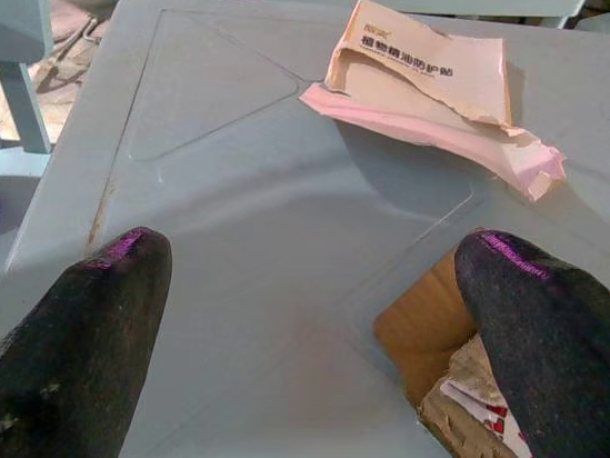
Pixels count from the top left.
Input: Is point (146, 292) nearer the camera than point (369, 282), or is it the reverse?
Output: point (146, 292)
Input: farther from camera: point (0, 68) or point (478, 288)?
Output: point (0, 68)
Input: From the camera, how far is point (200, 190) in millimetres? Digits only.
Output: 218
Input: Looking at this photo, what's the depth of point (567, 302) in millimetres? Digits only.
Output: 72
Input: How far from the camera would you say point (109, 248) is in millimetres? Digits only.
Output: 81
